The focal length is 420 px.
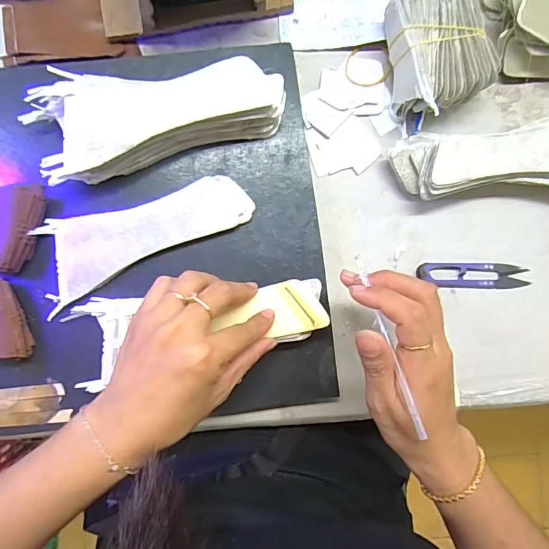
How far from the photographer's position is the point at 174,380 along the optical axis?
0.252 m

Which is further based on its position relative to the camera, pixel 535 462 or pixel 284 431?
pixel 535 462

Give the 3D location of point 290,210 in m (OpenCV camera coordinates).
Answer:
(0.013, -0.055, 0.360)

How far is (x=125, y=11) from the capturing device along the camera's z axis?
0.371 metres

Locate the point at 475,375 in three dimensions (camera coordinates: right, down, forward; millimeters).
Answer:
(180, 90, 380)

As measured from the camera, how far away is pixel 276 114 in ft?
1.127

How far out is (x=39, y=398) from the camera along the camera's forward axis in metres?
0.347

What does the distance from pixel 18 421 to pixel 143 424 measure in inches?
6.30

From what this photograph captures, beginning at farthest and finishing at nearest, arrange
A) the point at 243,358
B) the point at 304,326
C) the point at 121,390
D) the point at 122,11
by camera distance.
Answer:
the point at 122,11
the point at 304,326
the point at 243,358
the point at 121,390

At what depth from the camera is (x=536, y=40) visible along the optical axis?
0.352m

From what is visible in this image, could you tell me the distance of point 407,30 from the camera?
1.112 ft

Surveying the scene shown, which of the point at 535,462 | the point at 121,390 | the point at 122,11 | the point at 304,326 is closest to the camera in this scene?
the point at 121,390

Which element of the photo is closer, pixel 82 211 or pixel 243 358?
pixel 243 358

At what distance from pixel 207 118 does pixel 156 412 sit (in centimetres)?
21.5

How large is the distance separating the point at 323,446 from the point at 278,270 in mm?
188

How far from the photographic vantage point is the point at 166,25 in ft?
1.209

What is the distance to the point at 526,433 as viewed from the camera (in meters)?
1.106

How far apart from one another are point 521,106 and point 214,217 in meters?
0.301

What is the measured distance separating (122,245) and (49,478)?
173mm

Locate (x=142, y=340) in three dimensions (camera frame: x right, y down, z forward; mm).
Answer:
(-83, 41, 268)

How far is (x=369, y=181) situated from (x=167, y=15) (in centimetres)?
22.6

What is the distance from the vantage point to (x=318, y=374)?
0.356 m

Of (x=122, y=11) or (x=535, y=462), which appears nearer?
(x=122, y=11)
